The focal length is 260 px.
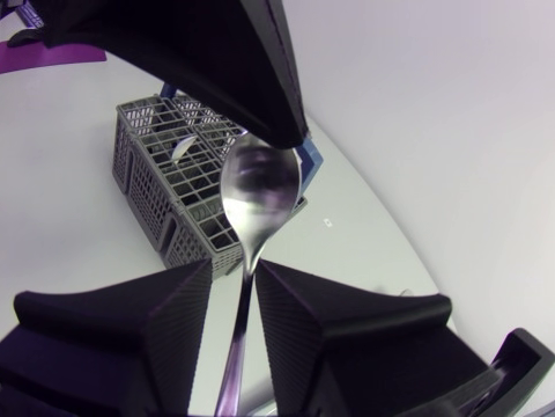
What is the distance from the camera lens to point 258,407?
8.98 inches

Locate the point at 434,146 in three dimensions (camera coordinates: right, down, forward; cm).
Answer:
(40.3, -14.7, 56.8)

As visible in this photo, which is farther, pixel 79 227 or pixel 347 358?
pixel 79 227

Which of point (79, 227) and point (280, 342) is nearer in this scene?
point (280, 342)

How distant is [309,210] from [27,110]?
1.906 feet

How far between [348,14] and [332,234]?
2.056 feet

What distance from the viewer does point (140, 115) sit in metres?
0.269

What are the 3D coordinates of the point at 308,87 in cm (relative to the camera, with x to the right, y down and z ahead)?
(10.8, -38.3, 77.7)

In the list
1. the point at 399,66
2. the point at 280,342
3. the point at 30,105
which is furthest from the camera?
the point at 399,66

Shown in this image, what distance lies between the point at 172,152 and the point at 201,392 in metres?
0.265

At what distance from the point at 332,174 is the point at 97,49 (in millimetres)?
718

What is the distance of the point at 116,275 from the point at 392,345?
0.305 meters

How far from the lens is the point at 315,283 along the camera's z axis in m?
0.069

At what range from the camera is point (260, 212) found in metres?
0.098

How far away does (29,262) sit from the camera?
0.196 metres

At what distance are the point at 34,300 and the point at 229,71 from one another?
0.069m

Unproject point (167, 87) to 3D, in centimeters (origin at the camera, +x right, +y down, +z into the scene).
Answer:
(-13.8, -15.6, 29.0)

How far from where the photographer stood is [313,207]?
520 mm

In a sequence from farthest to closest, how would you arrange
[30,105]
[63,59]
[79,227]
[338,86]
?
[338,86], [63,59], [30,105], [79,227]

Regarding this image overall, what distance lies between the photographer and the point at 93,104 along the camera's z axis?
14.93 inches

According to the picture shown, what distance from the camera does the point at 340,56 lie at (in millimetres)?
669

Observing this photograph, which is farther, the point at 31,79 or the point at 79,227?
the point at 31,79

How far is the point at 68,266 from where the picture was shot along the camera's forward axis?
0.226 m
